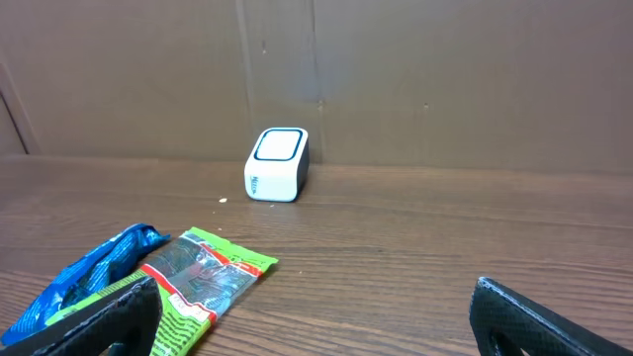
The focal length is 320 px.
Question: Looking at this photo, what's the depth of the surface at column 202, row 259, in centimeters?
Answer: 37.6 centimeters

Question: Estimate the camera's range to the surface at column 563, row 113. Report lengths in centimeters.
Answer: 52.8 centimeters

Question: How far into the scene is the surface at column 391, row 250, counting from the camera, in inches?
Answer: 15.7 inches

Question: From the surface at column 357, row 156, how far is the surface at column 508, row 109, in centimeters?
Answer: 27.8 centimeters

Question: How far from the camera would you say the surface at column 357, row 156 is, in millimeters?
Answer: 651 millimeters

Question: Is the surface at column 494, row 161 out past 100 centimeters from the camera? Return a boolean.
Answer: False

